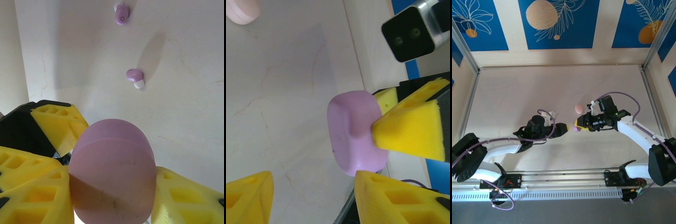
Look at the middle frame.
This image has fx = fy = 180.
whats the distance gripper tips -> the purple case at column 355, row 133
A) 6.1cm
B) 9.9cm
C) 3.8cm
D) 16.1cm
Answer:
C
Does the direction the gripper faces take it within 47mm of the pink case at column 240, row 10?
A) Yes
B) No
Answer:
B
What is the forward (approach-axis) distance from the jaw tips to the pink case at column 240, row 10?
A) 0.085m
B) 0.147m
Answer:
B
